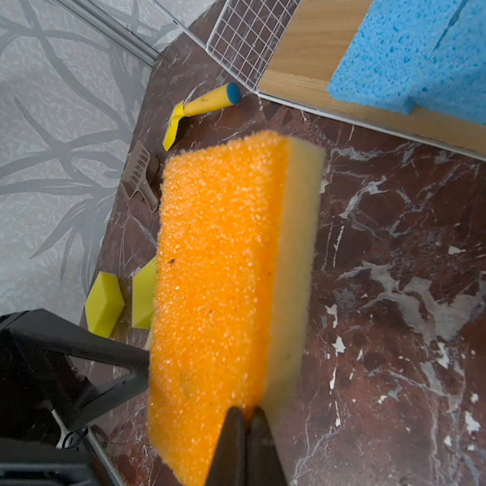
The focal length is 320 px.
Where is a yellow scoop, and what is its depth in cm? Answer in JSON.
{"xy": [220, 98], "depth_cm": 41.5}
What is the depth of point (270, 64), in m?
0.367
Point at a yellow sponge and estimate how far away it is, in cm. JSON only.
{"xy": [145, 277], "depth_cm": 42.9}
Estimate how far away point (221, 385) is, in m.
0.098
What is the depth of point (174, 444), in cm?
11.8
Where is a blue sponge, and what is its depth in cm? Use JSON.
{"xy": [432, 55], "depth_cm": 20.3}
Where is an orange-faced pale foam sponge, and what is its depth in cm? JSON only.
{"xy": [239, 189], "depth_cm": 9.8}
